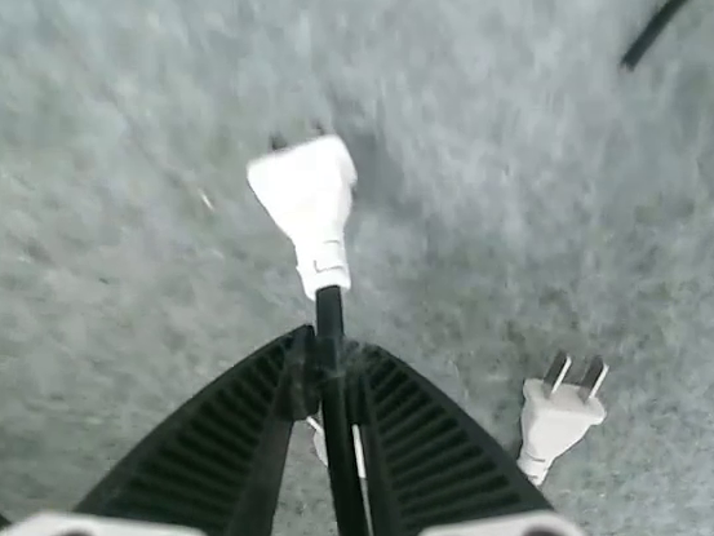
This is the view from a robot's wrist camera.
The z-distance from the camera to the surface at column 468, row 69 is 14.8 cm.
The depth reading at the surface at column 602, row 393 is 19.4 cm.
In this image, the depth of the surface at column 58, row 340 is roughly 16.5 cm.
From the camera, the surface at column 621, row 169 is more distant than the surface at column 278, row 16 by 2.3 cm.
